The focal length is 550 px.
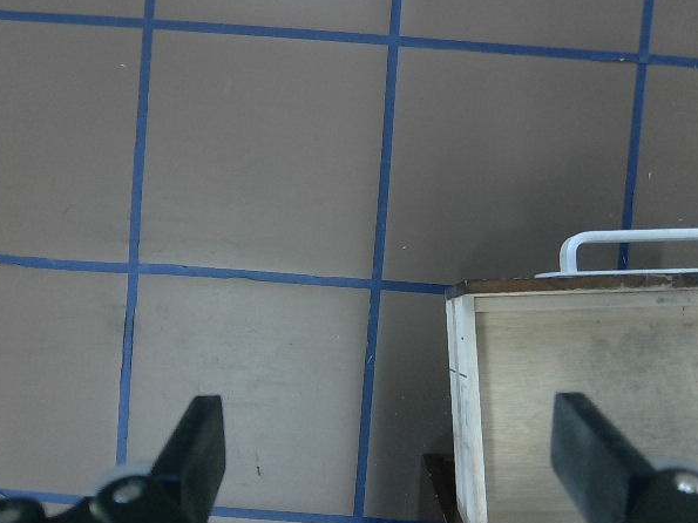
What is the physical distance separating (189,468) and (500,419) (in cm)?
35.1

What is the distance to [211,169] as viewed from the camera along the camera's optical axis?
21.05 inches

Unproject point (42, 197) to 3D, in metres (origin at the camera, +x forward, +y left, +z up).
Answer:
(0.534, 0.299, 0.062)

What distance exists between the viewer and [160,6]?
0.53 m

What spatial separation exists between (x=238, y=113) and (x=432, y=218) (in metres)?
0.21

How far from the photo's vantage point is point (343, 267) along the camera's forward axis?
0.54m

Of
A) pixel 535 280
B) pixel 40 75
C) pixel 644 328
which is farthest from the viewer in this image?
pixel 40 75

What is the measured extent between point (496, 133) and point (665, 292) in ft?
0.70

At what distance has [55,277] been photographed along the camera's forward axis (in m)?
0.54

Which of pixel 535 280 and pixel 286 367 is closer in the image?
pixel 535 280

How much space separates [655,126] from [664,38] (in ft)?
0.28

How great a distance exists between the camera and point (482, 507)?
384 millimetres

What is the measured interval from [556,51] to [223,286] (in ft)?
1.30

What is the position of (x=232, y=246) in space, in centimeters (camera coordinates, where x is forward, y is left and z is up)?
(53.6, 11.3, 1.4)

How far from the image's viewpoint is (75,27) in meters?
0.53

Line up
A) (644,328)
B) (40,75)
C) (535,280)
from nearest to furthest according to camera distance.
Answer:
(535,280) < (644,328) < (40,75)

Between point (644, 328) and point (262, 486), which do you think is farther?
point (262, 486)

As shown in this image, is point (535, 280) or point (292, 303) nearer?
point (535, 280)

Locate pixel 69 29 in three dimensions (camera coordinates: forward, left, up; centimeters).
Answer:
(53.2, 27.1, 22.5)

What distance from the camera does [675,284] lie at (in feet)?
1.23

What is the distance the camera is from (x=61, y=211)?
1.754 feet

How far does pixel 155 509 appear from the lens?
0.09 meters

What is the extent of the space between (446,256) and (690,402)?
23.4 cm
